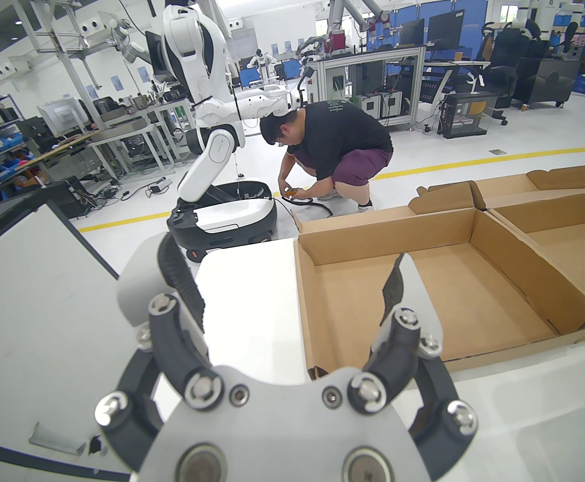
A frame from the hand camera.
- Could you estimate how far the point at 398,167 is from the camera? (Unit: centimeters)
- 214.8cm
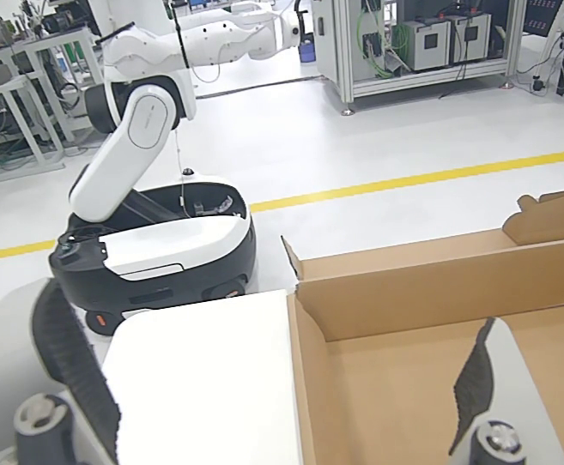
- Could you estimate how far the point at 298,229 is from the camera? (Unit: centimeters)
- 197.7cm
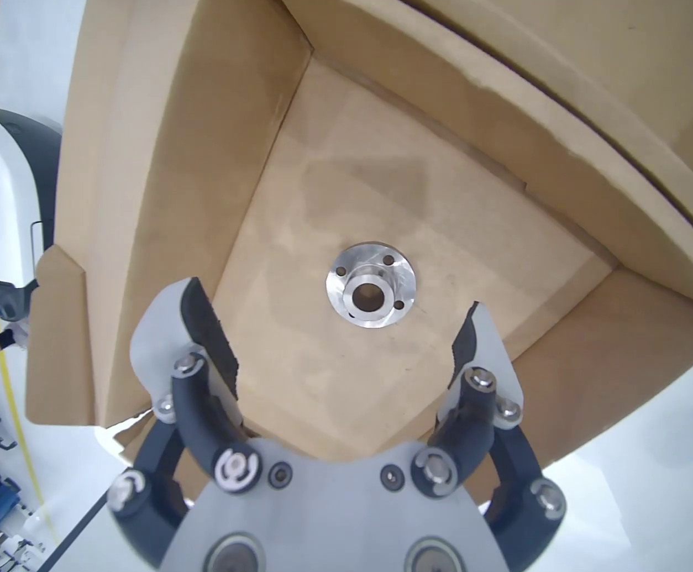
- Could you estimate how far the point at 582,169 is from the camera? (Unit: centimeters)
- 8.3cm
